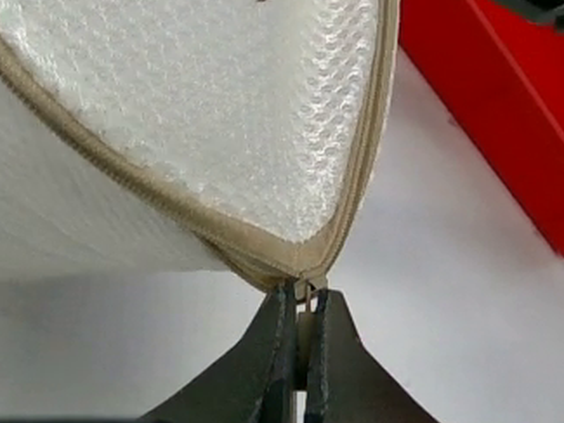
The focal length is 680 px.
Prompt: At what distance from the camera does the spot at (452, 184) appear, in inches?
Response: I'd say 21.8 inches.

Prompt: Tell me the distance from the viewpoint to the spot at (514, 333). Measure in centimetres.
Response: Its depth is about 55.3 centimetres.

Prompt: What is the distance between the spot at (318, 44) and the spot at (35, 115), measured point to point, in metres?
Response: I get 0.083 metres.

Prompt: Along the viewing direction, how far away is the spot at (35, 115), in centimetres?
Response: Close to 12.9 centimetres.

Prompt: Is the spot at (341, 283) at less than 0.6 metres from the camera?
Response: yes

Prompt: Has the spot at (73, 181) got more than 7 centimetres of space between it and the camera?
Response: yes

